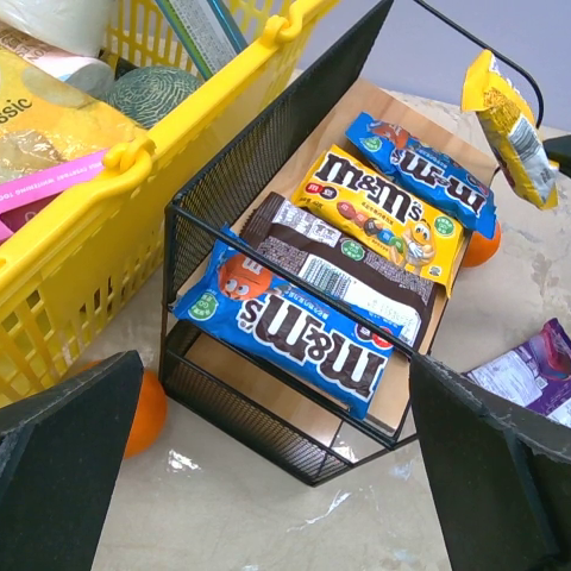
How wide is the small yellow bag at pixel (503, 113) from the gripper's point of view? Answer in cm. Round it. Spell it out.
Three centimetres

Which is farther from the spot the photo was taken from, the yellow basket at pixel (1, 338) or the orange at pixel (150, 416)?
The orange

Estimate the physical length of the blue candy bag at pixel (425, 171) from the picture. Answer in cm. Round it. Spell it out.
Thirteen centimetres

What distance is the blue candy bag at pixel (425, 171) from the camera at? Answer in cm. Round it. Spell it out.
Thirty-five centimetres

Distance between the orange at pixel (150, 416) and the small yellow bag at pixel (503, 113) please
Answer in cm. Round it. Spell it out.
Thirty-two centimetres

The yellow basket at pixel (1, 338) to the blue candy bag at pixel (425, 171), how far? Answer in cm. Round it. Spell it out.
Thirty centimetres

